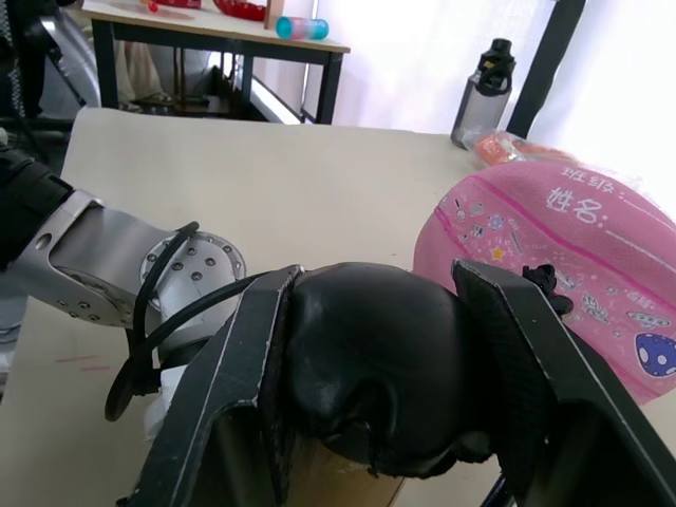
distance the black handle at pixel (370,358) to pixel (155,19): 1420 millimeters
Distance (pixel (618,144), pixel (401,285)): 897 millimeters
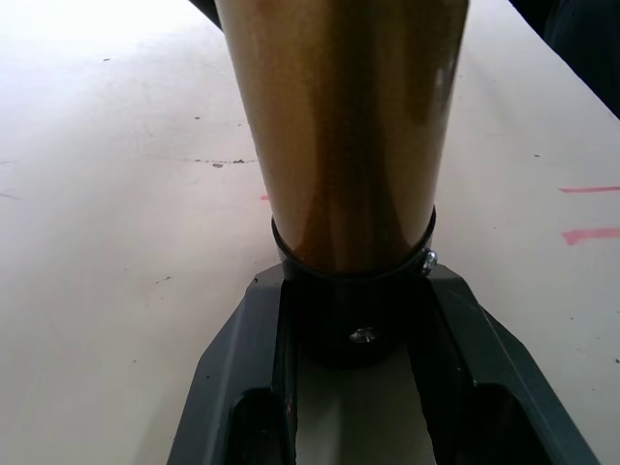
distance pixel (104,423) to pixel (346,302): 56 millimeters
Distance (pixel (189,163), pixel (526,354)): 120 millimeters
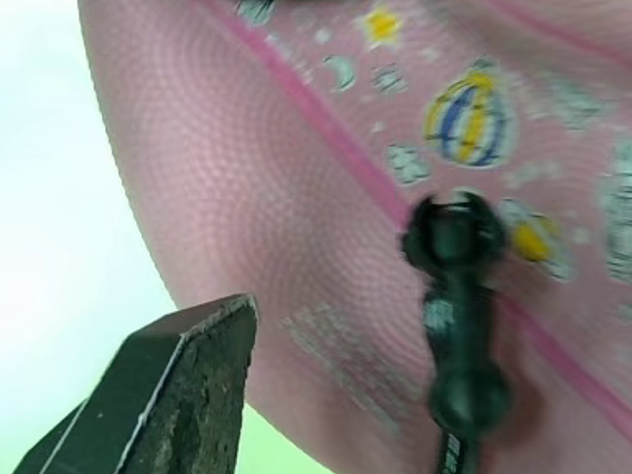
distance pixel (122,63) to pixel (377,433): 95 millimeters
Distance (pixel (325,430), pixel (515,461)): 42 millimeters
